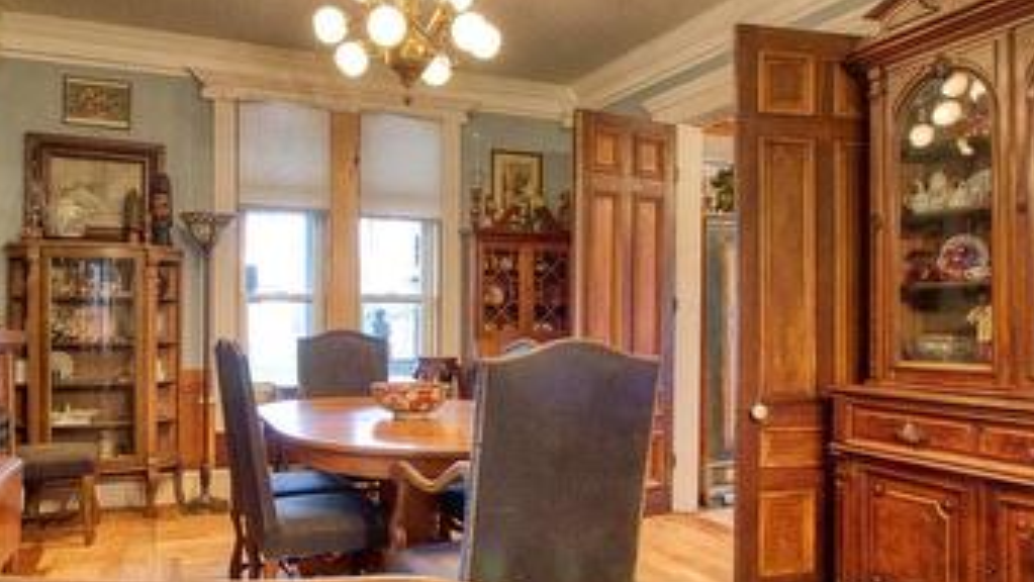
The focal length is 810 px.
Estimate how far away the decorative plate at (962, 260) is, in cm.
273.3
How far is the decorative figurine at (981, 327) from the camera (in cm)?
262.3
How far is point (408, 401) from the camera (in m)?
2.836
